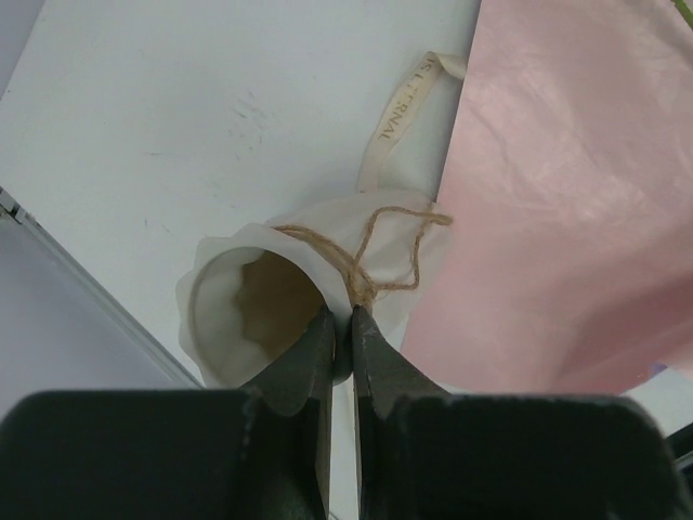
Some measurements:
Please report the distance between the lens and the surface at (231, 106).
38.7 centimeters.
How far is the surface at (617, 191) from where the picture was taken?
32.6 centimeters.
Estimate how far from the lens the surface at (460, 294) is.
37.8 centimeters.
the surface at (140, 268) or the surface at (650, 273) nearer to camera
The surface at (650, 273).
Depth reading at the surface at (417, 295)?
37.0 centimeters.
What depth does the camera see the surface at (526, 165) at?
33.7 centimeters.
In the actual world, the surface at (650, 273) is how far from the surface at (140, 268)?
48.4 centimeters.
